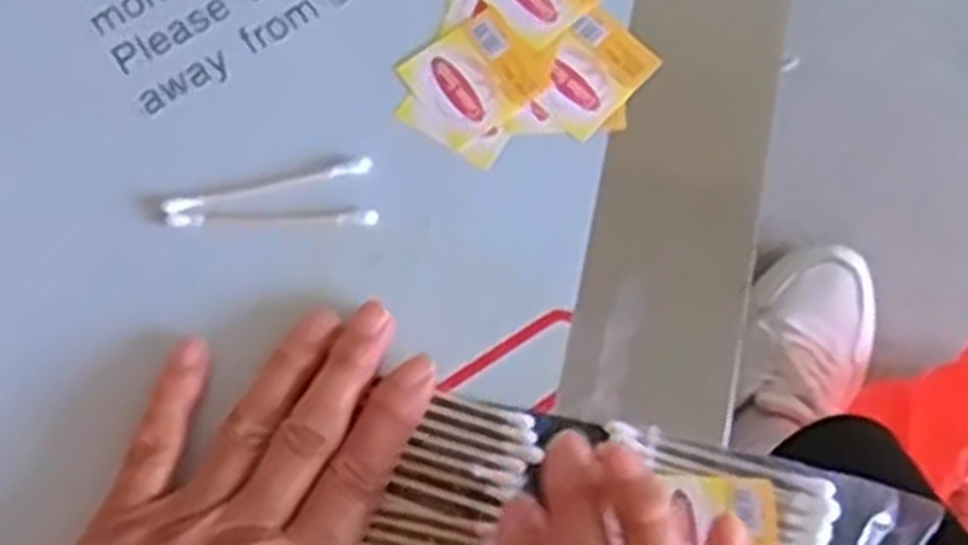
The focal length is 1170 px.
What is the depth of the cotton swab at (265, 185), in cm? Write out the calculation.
Opposite edges: (159, 207), (372, 160)
True span: about 7.6 cm
Span in pixels = sqrt((372 - 159)^2 + (207 - 160)^2) = 218 px
Distance = focal length * true span / span in pixels = 1170 * 7.6 / 218 = 40.8 cm
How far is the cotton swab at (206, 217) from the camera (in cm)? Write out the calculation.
Opposite edges: (162, 218), (379, 217)
True span: about 7.5 cm
Span in pixels = sqrt((379 - 162)^2 + (218 - 217)^2) = 217 px
Distance = focal length * true span / span in pixels = 1170 * 7.5 / 217 = 40.4 cm
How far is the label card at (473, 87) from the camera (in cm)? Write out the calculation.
Opposite edges: (427, 133), (547, 56)
True span: about 5.1 cm
Span in pixels = sqrt((547 - 427)^2 + (133 - 56)^2) = 143 px
Distance = focal length * true span / span in pixels = 1170 * 5.1 / 143 = 41.7 cm
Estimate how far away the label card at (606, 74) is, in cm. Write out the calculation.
Opposite edges: (629, 31), (550, 118)
True span: about 4.2 cm
Span in pixels = sqrt((629 - 550)^2 + (118 - 31)^2) = 118 px
Distance = focal length * true span / span in pixels = 1170 * 4.2 / 118 = 41.6 cm
